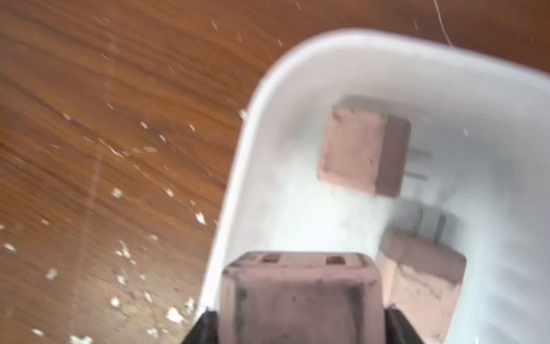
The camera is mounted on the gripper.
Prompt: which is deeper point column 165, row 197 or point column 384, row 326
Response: Point column 165, row 197.

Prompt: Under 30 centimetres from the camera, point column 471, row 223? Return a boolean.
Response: True

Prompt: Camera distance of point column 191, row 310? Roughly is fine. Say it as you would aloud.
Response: Twenty-one centimetres.

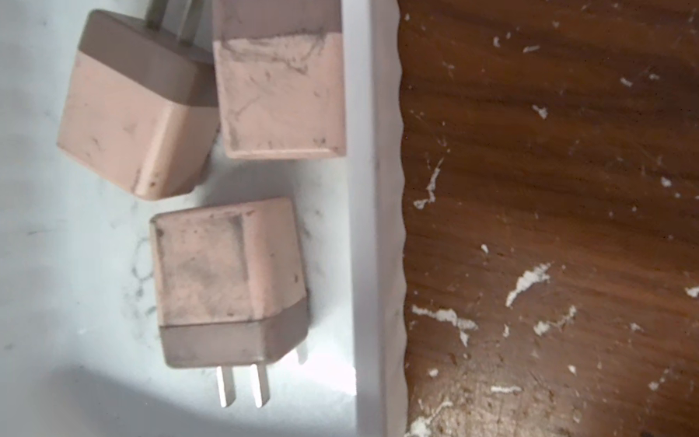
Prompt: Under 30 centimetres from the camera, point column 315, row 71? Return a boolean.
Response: True

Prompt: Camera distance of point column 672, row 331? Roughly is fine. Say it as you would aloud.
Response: Fifteen centimetres.

